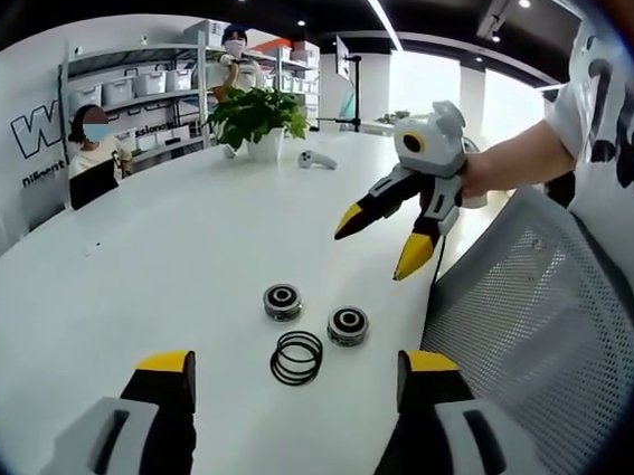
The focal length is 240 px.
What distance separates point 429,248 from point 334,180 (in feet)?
1.617

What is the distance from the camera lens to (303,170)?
2.430 feet

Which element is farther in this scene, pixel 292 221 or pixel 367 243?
pixel 292 221

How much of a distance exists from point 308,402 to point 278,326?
0.091 metres

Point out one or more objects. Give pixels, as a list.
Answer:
- rings (295, 357)

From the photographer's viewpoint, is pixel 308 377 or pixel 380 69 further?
pixel 380 69

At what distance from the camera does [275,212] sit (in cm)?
46.7

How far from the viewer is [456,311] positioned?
0.246m

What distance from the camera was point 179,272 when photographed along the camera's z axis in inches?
11.86

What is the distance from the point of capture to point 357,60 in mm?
1630

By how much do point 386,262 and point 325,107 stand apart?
17.628 ft

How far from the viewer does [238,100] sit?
720mm

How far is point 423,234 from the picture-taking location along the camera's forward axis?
200 millimetres

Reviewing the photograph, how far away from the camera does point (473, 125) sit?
3.837 meters

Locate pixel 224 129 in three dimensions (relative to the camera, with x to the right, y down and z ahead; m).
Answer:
(-0.326, -0.390, 0.735)

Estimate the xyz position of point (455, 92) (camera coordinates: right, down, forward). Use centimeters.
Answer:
(298.3, -312.8, 371.0)

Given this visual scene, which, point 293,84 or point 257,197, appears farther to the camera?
point 293,84

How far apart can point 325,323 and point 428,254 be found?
0.129 metres
